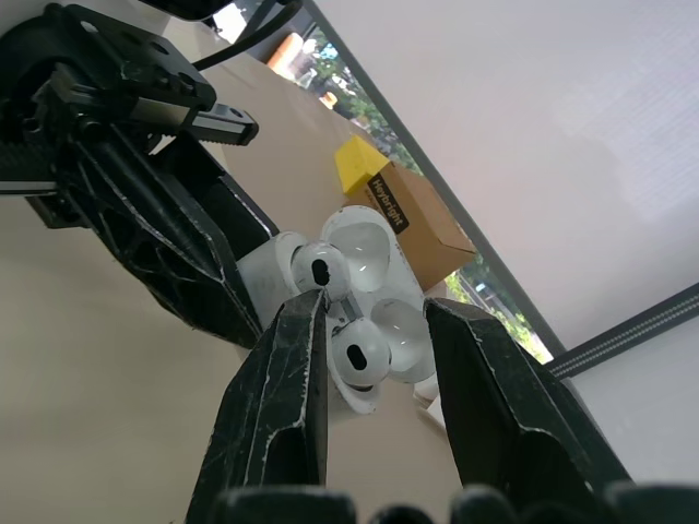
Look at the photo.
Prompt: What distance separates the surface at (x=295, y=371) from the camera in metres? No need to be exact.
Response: Looks like 0.07 m.

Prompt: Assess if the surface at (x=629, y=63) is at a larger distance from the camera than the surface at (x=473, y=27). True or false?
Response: false

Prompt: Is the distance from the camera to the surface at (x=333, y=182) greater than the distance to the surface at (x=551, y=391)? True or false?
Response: true

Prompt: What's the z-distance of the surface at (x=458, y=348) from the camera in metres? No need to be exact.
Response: The depth is 0.08 m.

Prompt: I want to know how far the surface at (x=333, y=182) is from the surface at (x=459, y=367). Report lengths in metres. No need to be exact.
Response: Around 0.48 m.

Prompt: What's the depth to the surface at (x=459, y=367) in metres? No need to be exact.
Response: It's roughly 0.08 m from the lens.

